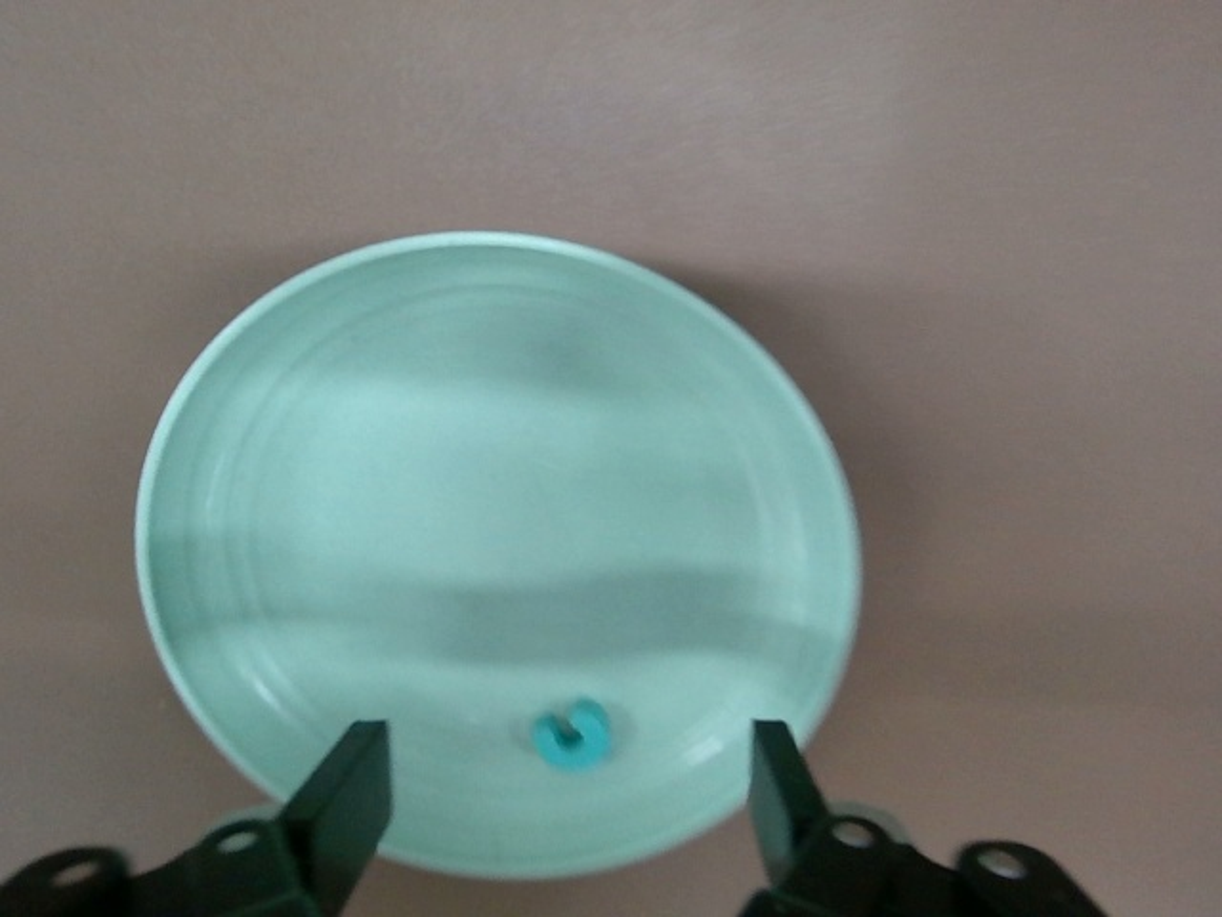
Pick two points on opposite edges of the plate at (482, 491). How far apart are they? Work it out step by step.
Actual size ≈ 19.7 cm
Edges: (181, 383), (816, 722)
Size in pixels = √((816 - 181)² + (722 - 383)²) = 720 px
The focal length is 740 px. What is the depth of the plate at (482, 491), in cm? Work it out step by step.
Distance from the camera = focal length · actual size / size in pixels = 740 · 19.7 / 720 = 20.2 cm
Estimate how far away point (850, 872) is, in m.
0.10
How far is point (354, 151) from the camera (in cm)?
19.1
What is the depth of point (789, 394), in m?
0.19
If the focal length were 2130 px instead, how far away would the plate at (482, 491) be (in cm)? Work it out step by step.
Distance from the camera = focal length · actual size / size in pixels = 2130 · 19.7 / 720 = 58.3 cm
